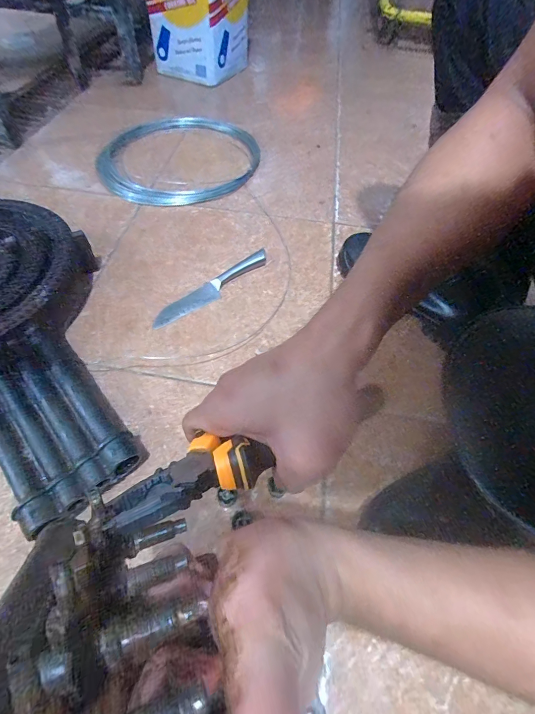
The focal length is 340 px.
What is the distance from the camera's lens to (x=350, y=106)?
0.985 metres

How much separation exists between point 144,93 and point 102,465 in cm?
114.9

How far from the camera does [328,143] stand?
0.867 m

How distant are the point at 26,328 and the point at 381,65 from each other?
5.524ft

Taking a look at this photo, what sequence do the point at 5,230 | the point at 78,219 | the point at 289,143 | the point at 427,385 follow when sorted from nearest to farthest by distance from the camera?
1. the point at 427,385
2. the point at 5,230
3. the point at 78,219
4. the point at 289,143

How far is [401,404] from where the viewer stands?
239 millimetres

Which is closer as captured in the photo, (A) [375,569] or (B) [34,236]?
(A) [375,569]

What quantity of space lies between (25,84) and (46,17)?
9.61 inches

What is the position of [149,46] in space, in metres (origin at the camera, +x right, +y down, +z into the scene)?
(-0.427, -1.118, 1.097)

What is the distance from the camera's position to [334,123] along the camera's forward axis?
91.1cm

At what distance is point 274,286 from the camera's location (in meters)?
0.574

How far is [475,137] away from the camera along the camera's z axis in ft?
0.756

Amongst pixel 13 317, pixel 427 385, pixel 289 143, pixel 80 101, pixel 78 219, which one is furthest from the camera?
pixel 80 101

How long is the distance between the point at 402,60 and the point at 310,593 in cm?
186.1

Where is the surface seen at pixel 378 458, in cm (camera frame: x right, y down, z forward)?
(7.1, 6.4, 22.9)

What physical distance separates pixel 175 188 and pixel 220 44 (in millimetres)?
649

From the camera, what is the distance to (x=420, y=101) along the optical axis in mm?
1025

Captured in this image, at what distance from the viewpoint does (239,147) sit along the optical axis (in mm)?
820

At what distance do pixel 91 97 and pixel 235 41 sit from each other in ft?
1.606

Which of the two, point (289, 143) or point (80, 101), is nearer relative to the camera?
point (289, 143)

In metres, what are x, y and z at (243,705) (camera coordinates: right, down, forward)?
(-0.007, 0.097, 0.102)

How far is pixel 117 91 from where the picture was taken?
3.149ft

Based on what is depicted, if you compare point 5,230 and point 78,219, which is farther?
point 78,219
